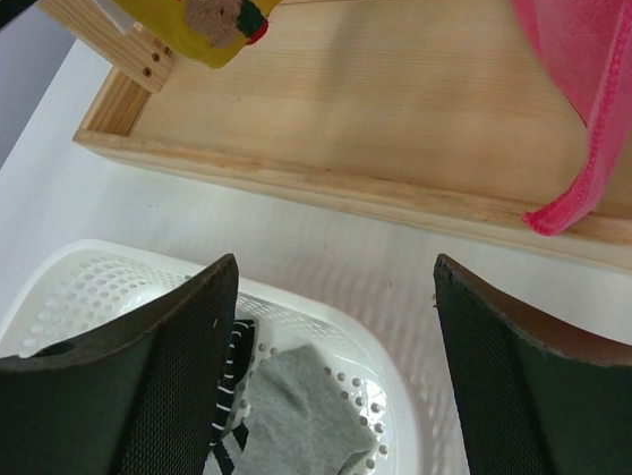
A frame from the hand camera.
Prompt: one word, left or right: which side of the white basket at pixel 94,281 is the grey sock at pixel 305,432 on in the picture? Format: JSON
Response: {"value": "right"}

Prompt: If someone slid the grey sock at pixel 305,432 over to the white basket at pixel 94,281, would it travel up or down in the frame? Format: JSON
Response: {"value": "up"}

